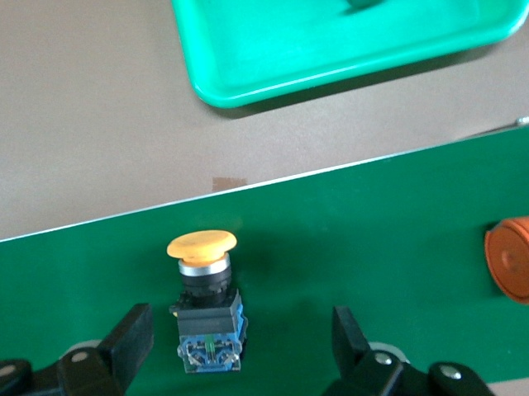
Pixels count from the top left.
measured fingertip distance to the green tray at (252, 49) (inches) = 8.3
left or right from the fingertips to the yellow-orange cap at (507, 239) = right
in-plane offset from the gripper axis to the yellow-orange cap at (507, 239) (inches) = right: 5.6, up: 1.4
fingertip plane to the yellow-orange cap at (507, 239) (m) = 0.012
